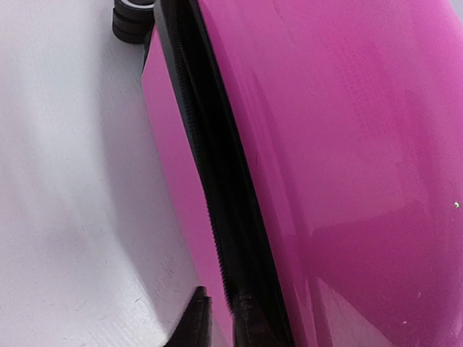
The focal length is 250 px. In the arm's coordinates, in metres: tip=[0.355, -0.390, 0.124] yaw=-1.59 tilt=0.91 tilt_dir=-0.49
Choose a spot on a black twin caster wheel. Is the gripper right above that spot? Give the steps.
Black twin caster wheel: at (132, 14)
Going straight down, the gripper lands at: (155, 273)
Offset right in the image ≈ -0.061 m
Offset up in the image ≈ 0.214 m
Image right, in the arm's axes = (cos(yaw), sin(yaw)) = (cos(-1.59), sin(-1.59)) = (-0.019, -1.000)
Image up, in the arm's axes = (-sin(yaw), cos(yaw)) = (1.000, -0.019)
Move = offset right × image right + offset up × image up = -0.061 × (-0.019, -1.000) + 0.214 × (1.000, -0.019) = (0.215, 0.057) m
New position = tip + move = (0.355, -0.390) + (0.215, 0.057) = (0.570, -0.333) m
Distance to move = √(0.215² + 0.057²) = 0.222 m
Lined up (within 0.02 m)? 0.222 ≥ 0.02, so no
